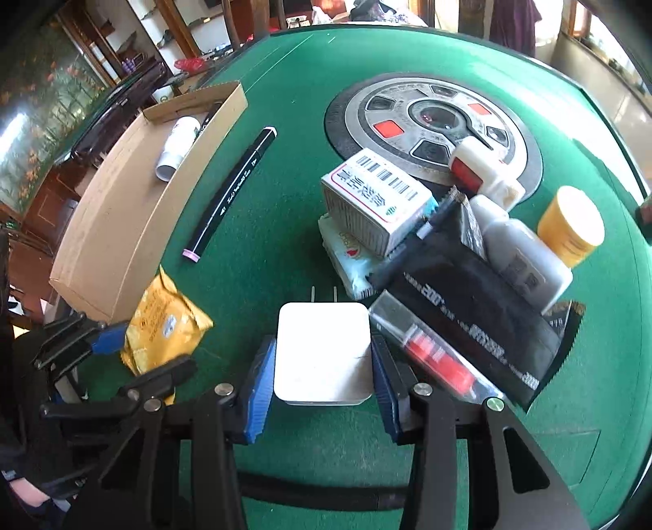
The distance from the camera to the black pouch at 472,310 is 104 mm.
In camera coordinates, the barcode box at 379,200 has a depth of 112 mm.
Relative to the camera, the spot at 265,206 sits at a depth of 191 mm.
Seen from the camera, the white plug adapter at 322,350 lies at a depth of 112 mm.
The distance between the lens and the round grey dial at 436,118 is 195 mm.
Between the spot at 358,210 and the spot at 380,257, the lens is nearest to the spot at 358,210.
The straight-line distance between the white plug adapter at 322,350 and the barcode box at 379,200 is 75 mm.
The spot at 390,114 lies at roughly 205 mm from the camera.
